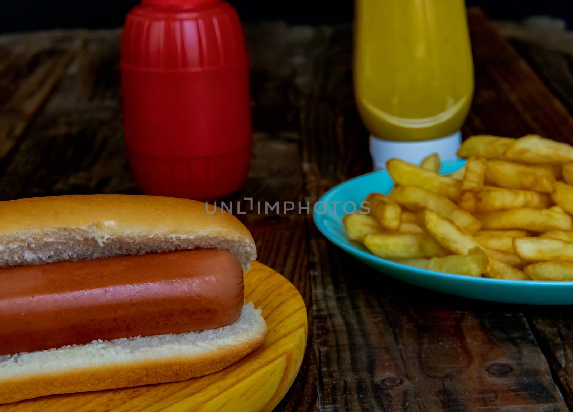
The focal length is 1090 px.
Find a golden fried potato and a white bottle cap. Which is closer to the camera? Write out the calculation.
Golden fried potato: pixel (526, 219), depth ~ 54.7 cm
White bottle cap: pixel (412, 150), depth ~ 72.4 cm
Depths: 54.7 < 72.4
Answer: golden fried potato
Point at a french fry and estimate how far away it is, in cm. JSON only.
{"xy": [434, 204], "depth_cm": 56.6}
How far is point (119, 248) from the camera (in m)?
0.508
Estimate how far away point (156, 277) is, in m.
0.484
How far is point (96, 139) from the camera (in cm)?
84.7
